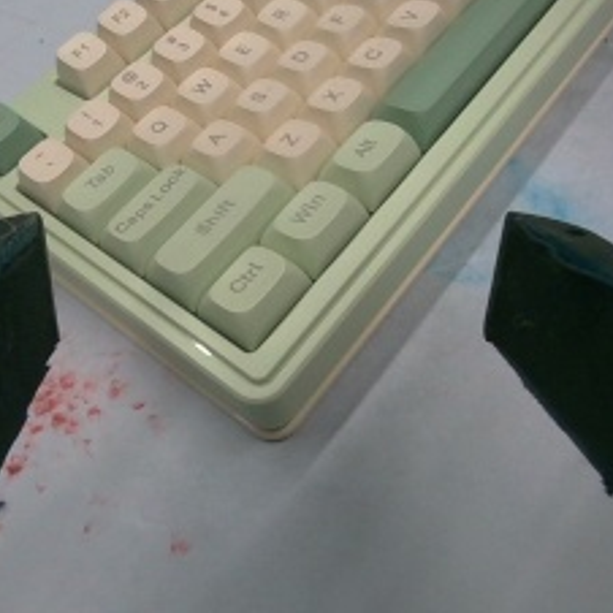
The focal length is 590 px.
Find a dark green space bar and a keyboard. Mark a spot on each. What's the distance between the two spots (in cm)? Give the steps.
Dark green space bar: at (446, 77), depth ≈ 15.5 cm
Keyboard: at (259, 136), depth ≈ 16.4 cm
Offset in the image plane ≈ 5.1 cm
Depth offset = 16.4 - 15.5 = 0.9 cm
Straight-line distance = √(offset in the image plane² + depth offset²) = √(5.1² + 0.9²) = 5.2 cm
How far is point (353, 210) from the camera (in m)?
0.142
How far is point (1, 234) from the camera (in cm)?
9.5
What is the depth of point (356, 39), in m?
0.175
